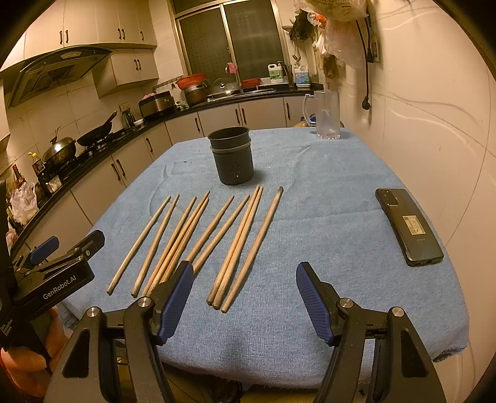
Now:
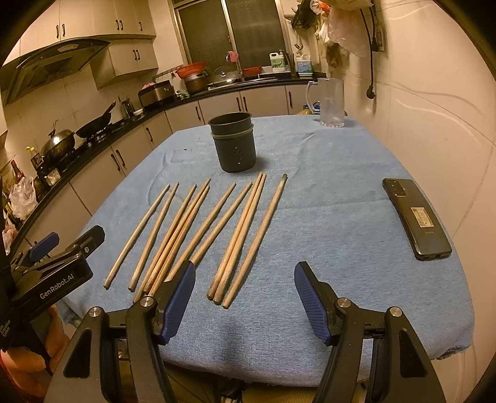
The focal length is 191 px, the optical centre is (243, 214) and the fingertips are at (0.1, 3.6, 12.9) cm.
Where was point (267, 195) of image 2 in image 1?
[264, 207]
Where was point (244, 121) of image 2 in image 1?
[242, 136]
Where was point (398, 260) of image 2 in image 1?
[389, 267]
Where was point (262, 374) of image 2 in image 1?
[258, 374]
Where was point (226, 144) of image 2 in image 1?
[224, 158]
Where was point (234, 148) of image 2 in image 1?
[232, 162]
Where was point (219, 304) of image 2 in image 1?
[218, 308]
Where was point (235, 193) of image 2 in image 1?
[233, 205]
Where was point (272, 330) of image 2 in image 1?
[268, 333]
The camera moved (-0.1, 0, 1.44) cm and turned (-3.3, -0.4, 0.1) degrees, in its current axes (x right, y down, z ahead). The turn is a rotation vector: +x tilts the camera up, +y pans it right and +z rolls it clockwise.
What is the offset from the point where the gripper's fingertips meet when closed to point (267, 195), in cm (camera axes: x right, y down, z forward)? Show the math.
In image 1: (264, 207)
Lens distortion: small
Corrected for the turn = (264, 207) rotated by (3.3, 0.4, -0.1) degrees = (265, 196)
Parallax in x = 265 - 267 = -2 px, too small to triangulate
Estimated depth ≈ 29.4 cm
Right of the camera = (x - centre x) * depth / focal length = (267 - 243) * 29.4 / 191 = 3.7 cm
Down from the camera = (y - centre y) * depth / focal length = (195 - 214) * 29.4 / 191 = -2.9 cm
Offset = (right, down, depth) - fingertips = (3.7, -2.9, 29.4) - (0.1, 3.6, 12.9) = (3.6, -6.5, 16.5) cm
If I closed now, would that point be between the fingertips? no
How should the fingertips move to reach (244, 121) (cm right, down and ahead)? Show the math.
In image 1: (242, 136)
Lens distortion: small
Corrected for the turn = (242, 136) rotated by (3.3, 0.4, -0.1) degrees = (243, 123)
Parallax in y = 123 - 121 = 2 px, too small to triangulate
Estimated depth ≈ 30.2 cm
Right of the camera ≈ 0.2 cm
Down from the camera ≈ -15.9 cm
Offset = (right, down, depth) - fingertips = (0.2, -15.9, 30.2) - (0.1, 3.6, 12.9) = (0.1, -19.5, 17.3) cm
If I closed now, would that point be between the fingertips? no
